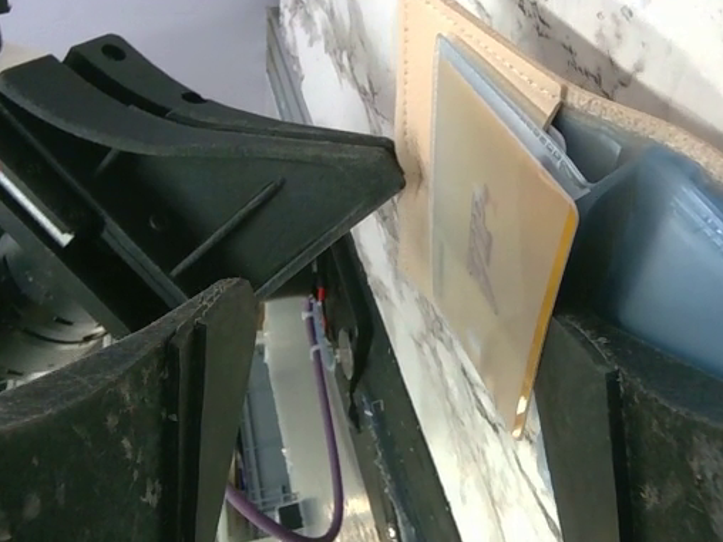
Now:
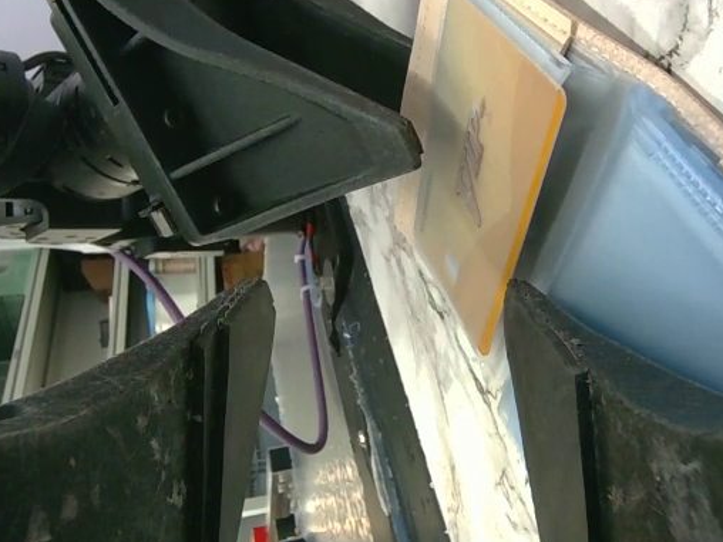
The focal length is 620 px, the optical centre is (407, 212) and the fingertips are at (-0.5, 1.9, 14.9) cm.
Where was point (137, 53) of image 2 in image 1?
[110, 171]
